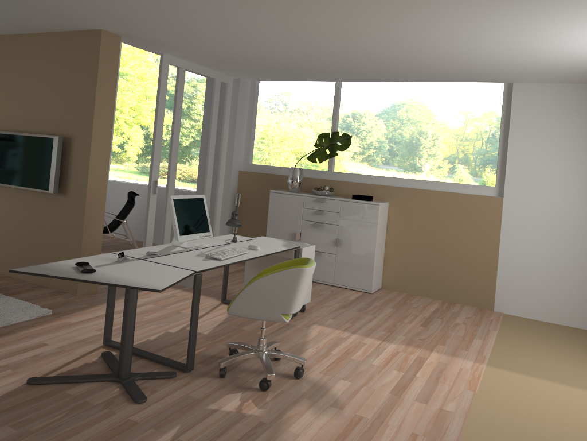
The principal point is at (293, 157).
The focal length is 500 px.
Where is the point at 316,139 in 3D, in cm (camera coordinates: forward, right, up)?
(702, 31, 26)

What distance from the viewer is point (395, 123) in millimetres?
6522

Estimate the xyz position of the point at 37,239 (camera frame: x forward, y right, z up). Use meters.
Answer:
(5.25, -2.66, -0.85)

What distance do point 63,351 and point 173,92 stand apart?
337 cm

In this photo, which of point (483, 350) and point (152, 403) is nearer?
point (152, 403)

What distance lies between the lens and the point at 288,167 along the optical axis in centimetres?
718

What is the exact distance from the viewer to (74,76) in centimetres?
512

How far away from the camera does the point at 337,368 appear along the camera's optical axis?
3.73 meters

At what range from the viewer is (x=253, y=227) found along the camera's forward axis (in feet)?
23.8

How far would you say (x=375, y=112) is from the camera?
6.64 metres

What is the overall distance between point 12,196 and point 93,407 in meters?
3.38

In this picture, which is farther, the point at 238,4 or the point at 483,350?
the point at 483,350

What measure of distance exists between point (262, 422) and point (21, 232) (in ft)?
12.3

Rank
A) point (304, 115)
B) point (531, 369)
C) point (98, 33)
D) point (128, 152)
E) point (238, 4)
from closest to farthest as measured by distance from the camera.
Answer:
1. point (238, 4)
2. point (531, 369)
3. point (98, 33)
4. point (304, 115)
5. point (128, 152)

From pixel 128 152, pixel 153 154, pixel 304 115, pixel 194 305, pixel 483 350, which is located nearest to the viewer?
pixel 194 305

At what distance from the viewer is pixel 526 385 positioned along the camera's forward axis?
3.73 metres

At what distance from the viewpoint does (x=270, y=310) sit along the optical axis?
336 cm

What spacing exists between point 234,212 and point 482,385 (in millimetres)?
2338

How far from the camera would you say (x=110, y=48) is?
16.7 feet

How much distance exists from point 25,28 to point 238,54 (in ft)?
7.31

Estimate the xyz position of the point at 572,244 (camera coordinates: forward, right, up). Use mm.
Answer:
(5463, 3020, -933)

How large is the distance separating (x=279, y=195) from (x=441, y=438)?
13.4 ft

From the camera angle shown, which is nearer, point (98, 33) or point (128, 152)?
point (98, 33)
